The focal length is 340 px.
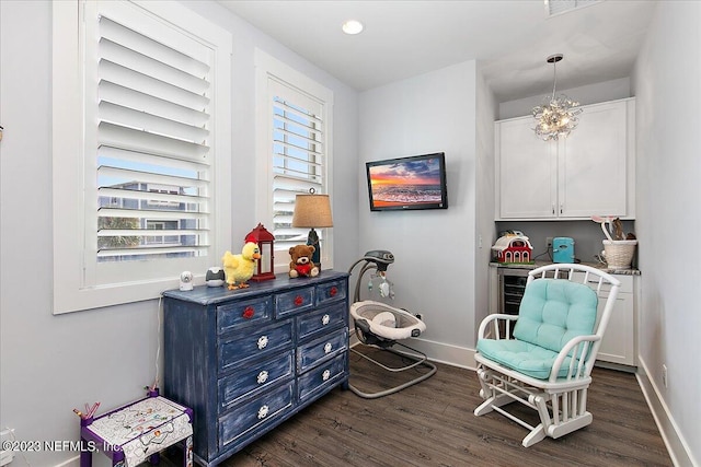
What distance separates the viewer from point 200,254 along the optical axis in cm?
225

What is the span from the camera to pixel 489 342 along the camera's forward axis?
7.58ft

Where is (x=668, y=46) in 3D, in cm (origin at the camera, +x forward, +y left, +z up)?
(205, -195, 115)

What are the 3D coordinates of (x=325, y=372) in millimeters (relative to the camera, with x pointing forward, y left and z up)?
(2477, 182, -1027)

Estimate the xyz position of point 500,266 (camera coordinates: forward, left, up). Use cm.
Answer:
(358, -160, -35)

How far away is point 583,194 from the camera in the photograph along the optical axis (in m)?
3.48

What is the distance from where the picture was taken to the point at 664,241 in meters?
2.14

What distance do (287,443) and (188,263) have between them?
4.18 feet

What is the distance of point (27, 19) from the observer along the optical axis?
1524 mm

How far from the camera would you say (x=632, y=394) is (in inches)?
104

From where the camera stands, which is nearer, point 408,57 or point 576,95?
point 408,57

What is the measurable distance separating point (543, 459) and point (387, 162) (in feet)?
8.73

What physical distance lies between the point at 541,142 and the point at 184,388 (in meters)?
3.97

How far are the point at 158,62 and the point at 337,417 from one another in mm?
2547

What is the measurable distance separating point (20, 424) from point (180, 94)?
74.2 inches

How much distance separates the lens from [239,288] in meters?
2.06

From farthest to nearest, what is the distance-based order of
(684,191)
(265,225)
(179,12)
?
(265,225) > (179,12) > (684,191)

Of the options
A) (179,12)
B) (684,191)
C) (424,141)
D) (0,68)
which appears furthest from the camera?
(424,141)

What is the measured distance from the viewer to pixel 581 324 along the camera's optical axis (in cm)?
215

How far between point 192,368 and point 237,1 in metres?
2.39

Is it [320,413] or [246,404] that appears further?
[320,413]

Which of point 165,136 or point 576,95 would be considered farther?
point 576,95

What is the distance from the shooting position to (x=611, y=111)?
130 inches
